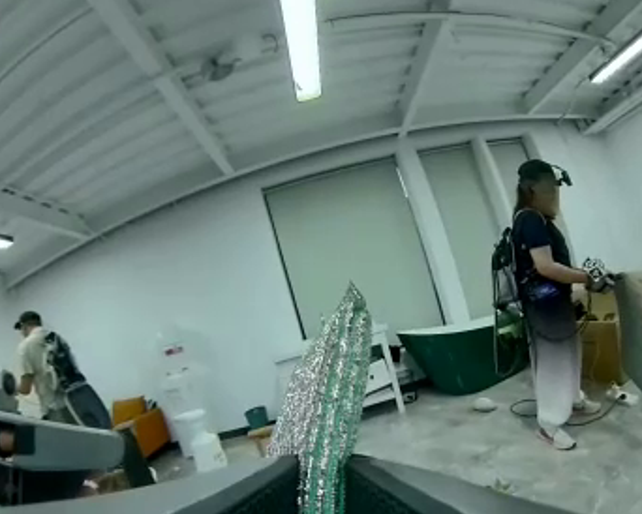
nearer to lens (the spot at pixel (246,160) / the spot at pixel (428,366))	the spot at pixel (428,366)
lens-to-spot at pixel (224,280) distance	10 ft
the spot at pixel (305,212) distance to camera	10 ft
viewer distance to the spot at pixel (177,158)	9 ft
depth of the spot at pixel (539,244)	4 ft
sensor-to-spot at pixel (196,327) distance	9 ft
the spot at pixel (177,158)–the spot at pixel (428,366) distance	10 ft
